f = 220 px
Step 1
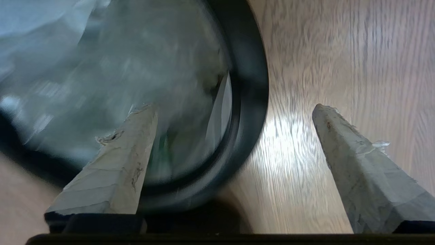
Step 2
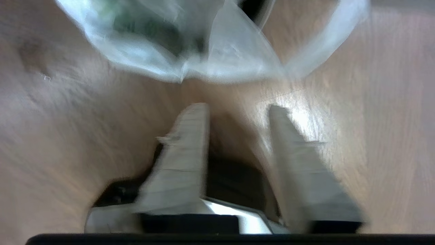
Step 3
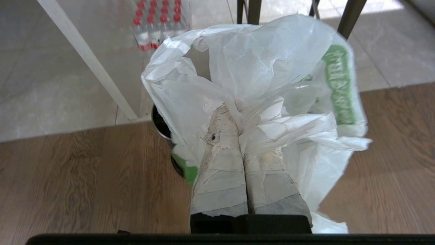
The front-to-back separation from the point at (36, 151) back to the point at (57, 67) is 254 mm.
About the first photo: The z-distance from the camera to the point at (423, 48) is 386 mm.
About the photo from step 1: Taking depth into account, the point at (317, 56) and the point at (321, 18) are 66 mm apart.
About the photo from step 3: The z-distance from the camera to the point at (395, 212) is 727 mm.
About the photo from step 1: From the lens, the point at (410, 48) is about 387 mm away.
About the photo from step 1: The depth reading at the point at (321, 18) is 377 mm.
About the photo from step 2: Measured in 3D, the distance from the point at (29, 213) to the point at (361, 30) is 1309 mm.
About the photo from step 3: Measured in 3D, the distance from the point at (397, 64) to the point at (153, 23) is 1164 mm.
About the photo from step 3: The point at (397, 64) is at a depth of 1040 mm.
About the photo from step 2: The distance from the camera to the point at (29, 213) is 912 mm.
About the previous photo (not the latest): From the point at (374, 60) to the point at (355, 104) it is 114 mm.
